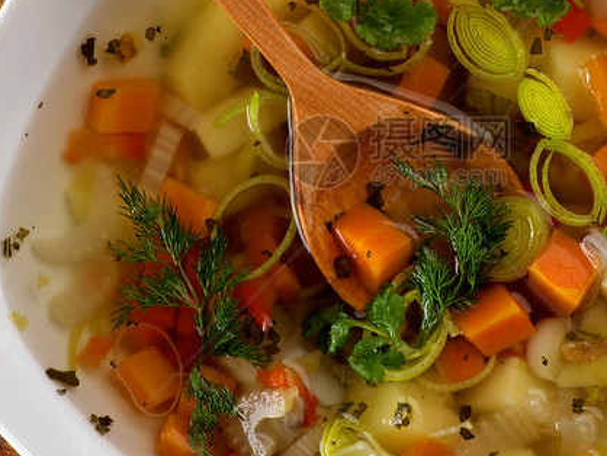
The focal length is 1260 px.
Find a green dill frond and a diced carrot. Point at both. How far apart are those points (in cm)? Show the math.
Green dill frond: pixel (190, 292), depth ≈ 28.7 cm
Diced carrot: pixel (372, 244), depth ≈ 29.3 cm
Difference across the image ≈ 4.2 cm
Depth difference = 29.3 − 28.7 = 0.6 cm
Straight-line distance = √(difference across the image² + depth difference²) = √(4.2² + 0.6²) = 4.2 cm
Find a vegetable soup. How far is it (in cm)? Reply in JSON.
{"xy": [433, 253], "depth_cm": 29.1}
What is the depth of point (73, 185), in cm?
29.1
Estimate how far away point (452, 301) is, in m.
0.291
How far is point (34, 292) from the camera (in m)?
0.286
